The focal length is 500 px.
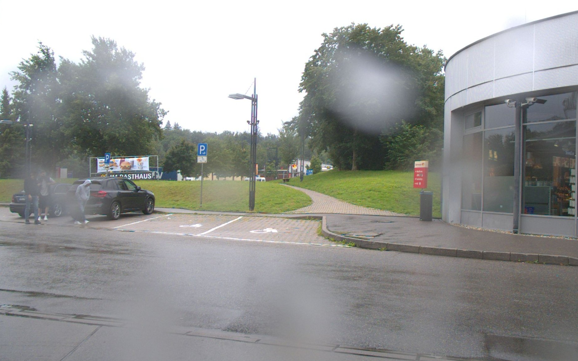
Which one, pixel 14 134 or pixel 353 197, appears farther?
pixel 14 134

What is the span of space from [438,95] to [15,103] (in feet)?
138

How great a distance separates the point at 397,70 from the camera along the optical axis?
4246cm

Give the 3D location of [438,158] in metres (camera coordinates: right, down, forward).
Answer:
(11.93, -1.69, 39.95)

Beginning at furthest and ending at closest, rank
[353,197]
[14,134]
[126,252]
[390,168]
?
[14,134] > [390,168] > [353,197] > [126,252]

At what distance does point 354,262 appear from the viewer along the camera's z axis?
31.4 feet

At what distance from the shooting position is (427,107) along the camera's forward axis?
41349 millimetres

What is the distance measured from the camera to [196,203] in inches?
1086

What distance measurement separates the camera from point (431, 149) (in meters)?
42.0

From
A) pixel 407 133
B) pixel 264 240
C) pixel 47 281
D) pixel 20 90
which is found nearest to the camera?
pixel 47 281

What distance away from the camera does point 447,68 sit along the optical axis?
18.1 metres

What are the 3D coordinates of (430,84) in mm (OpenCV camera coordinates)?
(11765, -7656, 41544)

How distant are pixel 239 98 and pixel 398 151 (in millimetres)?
22637

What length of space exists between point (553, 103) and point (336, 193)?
17.0m

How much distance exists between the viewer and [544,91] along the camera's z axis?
43.9 feet

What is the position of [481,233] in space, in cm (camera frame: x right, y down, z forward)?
(503, 133, 1308)

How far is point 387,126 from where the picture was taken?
142ft

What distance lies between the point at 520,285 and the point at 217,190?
23.0 meters

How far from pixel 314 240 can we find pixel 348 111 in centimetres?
3327

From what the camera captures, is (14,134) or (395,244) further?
(14,134)

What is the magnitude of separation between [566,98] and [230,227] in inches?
426

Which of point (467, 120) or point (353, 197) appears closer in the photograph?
point (467, 120)

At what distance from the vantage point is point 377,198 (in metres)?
26.7
